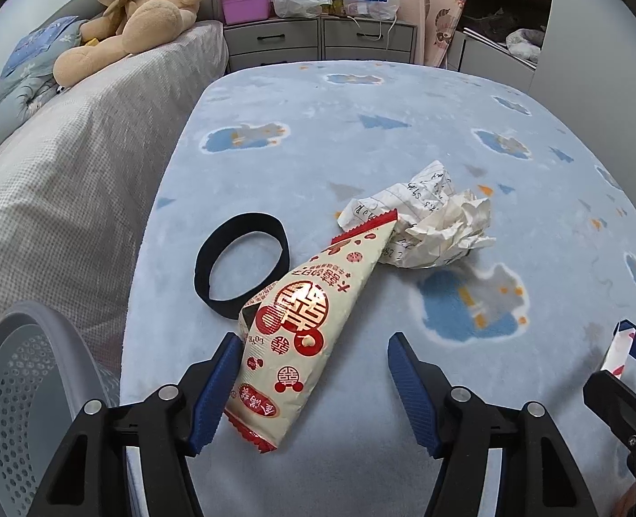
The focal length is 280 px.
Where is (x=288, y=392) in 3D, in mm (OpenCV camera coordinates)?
(-11, 52, 97)

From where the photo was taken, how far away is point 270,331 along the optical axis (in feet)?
0.34

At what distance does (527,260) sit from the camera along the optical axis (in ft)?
0.53

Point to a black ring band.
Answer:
(241,261)

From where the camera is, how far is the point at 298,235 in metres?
0.17

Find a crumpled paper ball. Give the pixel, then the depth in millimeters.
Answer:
(425, 225), 134 millimeters

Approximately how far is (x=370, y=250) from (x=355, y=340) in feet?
0.15

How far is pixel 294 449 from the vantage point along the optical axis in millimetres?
103

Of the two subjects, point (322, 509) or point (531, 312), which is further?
point (531, 312)

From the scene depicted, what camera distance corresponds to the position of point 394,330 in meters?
0.14

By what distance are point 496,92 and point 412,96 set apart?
254 millimetres

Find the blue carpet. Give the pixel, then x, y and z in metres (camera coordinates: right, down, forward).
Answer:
(402, 118), at (0.093, -0.155, 0.266)

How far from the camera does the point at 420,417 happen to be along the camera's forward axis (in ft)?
0.24

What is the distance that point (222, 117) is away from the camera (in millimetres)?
273

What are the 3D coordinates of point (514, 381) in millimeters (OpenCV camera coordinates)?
(112, 67, 115)

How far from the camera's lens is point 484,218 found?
0.14 meters

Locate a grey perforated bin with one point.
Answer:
(22,395)

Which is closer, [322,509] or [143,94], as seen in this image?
[322,509]

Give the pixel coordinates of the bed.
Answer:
(66, 158)

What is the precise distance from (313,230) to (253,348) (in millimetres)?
91

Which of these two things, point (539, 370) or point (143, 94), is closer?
point (539, 370)

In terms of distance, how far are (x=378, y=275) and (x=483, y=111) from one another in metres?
0.34
